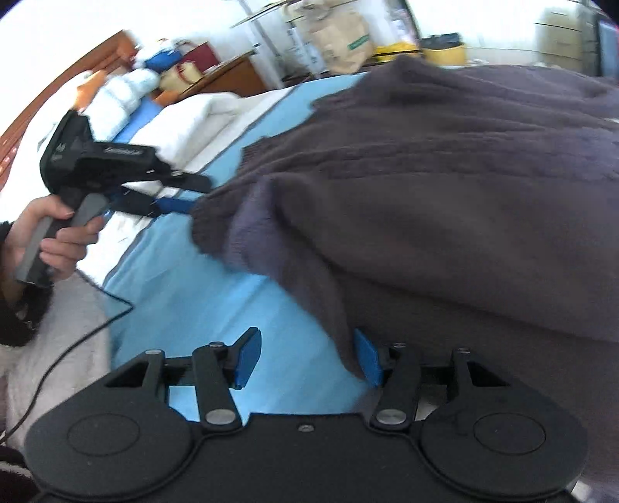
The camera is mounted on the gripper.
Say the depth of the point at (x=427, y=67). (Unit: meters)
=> 0.249 m or so.
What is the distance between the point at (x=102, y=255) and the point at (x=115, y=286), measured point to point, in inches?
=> About 7.6 in apart.
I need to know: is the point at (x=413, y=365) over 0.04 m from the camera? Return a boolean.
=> true
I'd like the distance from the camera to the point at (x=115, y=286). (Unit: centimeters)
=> Its depth is about 34.2 cm.
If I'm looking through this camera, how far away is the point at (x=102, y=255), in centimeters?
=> I'd estimate 46.9 cm.
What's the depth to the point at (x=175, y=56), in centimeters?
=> That's 95.6 cm.
